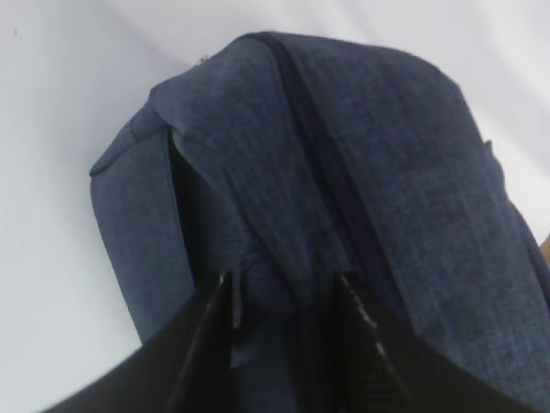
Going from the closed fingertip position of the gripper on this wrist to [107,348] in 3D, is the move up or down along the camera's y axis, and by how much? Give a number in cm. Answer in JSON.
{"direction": "down", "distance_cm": 5.6}

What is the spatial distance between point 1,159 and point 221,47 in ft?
0.48

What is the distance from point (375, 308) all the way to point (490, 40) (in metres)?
0.35

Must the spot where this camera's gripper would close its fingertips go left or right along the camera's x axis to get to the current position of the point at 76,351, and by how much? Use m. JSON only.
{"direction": "left", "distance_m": 0.116}

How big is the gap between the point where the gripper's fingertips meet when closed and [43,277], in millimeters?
178

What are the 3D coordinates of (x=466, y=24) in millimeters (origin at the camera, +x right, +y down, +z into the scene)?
(160, -140, 357)

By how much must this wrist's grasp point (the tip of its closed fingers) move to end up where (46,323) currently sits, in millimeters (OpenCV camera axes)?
(-131, 38, 119)

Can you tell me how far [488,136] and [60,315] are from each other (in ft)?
1.14

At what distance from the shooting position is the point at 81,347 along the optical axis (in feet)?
0.80

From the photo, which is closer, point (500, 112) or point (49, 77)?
point (49, 77)

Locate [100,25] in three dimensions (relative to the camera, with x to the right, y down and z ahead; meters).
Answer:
(-0.104, -0.100, 0.255)

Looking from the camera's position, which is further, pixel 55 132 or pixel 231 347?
pixel 55 132

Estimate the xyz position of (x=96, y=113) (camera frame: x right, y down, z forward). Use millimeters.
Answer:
(-106, -47, 252)

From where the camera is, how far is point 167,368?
0.238ft

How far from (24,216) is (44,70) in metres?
0.08

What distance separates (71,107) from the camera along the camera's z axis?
0.25 m

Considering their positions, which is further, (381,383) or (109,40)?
(109,40)

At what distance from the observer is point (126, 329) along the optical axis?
0.832 feet

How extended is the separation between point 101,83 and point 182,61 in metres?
0.05

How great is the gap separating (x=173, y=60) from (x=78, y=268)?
0.452 feet

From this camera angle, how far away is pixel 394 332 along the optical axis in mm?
85

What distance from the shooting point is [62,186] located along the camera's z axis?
0.24 meters

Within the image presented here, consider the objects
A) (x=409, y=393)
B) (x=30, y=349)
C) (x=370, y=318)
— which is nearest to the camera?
(x=409, y=393)

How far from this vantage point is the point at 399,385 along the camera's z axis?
0.07 m

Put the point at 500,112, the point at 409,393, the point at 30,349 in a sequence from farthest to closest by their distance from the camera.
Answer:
1. the point at 500,112
2. the point at 30,349
3. the point at 409,393

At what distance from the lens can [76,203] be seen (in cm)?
24.6

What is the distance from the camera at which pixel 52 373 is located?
23.9 cm
